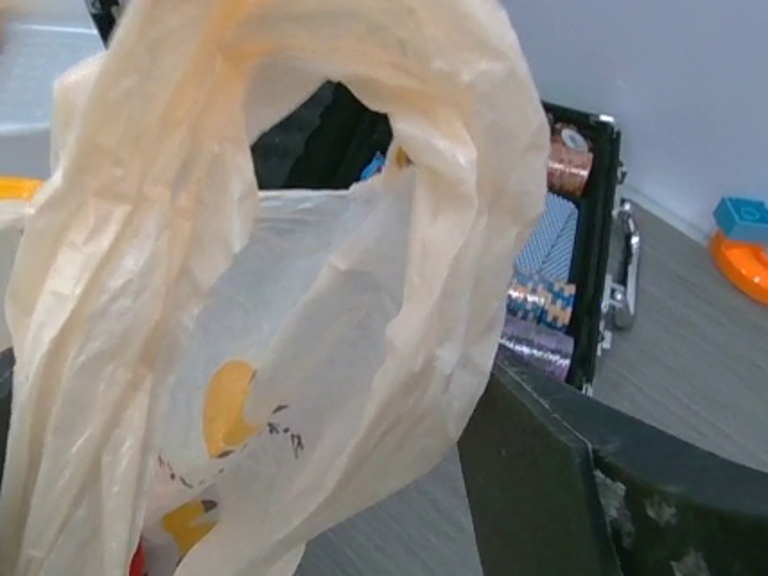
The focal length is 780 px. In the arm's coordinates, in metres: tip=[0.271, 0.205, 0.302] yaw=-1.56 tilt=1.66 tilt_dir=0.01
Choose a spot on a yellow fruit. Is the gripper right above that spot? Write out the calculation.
Yellow fruit: at (237, 429)
Going straight down, the gripper lands at: (261, 341)
Offset right in the picture ≈ -0.004 m
Offset up in the picture ≈ -0.021 m
Picture right, in the arm's axes = (cos(yaw), sin(yaw)) = (cos(-1.56), sin(-1.56)) = (0.011, -1.000)
Picture up, in the arm's axes = (-sin(yaw), cos(yaw)) = (1.000, 0.011)
Move = offset right · picture right + offset up · picture up = -0.004 · (0.011, -1.000) + (-0.021) · (1.000, 0.011) = (-0.021, 0.004) m
Target = tip + move = (0.271, 0.205) + (-0.021, 0.004) = (0.250, 0.209) m
Length of the move = √((-0.021)² + 0.004²) = 0.021 m
Lined up (within 0.02 m)? 0.021 ≥ 0.02, so no
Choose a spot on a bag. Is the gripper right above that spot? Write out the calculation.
Bag: at (253, 331)
Going straight down, the gripper lands at: (261, 341)
Offset right in the picture ≈ -0.002 m
Offset up in the picture ≈ -0.007 m
Picture right, in the arm's axes = (cos(yaw), sin(yaw)) = (cos(-1.56), sin(-1.56)) = (0.011, -1.000)
Picture up, in the arm's axes = (-sin(yaw), cos(yaw)) = (1.000, 0.011)
Move = offset right · picture right + offset up · picture up = -0.002 · (0.011, -1.000) + (-0.007) · (1.000, 0.011) = (-0.007, 0.002) m
Target = tip + move = (0.271, 0.205) + (-0.007, 0.002) = (0.264, 0.207) m
Length of the move = √((-0.007)² + 0.002²) = 0.007 m
Lined up (within 0.02 m)? 0.007 < 0.02, so yes
